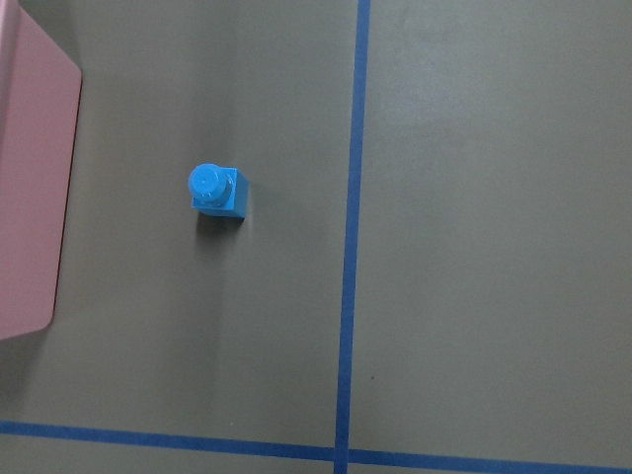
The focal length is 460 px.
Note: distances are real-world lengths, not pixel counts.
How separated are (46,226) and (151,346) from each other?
0.121 m

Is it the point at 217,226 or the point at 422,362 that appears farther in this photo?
the point at 217,226

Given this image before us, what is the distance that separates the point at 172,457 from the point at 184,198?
0.656 feet

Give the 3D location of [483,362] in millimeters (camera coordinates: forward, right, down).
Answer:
(337, 123, 94)

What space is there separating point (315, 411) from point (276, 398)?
3.1cm

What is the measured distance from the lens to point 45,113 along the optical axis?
0.341 metres

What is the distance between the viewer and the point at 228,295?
14.09 inches

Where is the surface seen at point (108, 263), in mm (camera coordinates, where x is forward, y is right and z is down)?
(369, -169, 22)

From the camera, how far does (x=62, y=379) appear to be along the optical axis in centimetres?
36.0

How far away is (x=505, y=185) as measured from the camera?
352mm

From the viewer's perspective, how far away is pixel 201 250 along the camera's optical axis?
364 mm

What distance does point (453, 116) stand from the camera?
361 mm

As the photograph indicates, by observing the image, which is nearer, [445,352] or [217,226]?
[445,352]

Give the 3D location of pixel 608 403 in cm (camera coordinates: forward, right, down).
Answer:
(32.7, 21.0, 12.1)

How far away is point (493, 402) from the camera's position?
33.3cm

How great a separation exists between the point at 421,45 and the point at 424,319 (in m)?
0.219

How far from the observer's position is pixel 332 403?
0.342 metres

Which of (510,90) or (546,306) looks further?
(510,90)

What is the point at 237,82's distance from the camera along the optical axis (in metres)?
0.380

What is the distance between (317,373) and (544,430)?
0.553 ft

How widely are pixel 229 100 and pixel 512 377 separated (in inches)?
12.14
